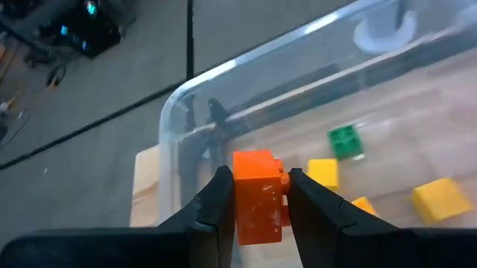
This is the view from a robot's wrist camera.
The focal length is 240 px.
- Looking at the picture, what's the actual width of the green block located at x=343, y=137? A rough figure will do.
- About 3 cm
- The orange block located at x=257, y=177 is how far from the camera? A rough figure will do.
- About 9 cm
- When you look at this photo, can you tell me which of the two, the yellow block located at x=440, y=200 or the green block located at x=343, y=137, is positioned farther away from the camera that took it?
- The green block
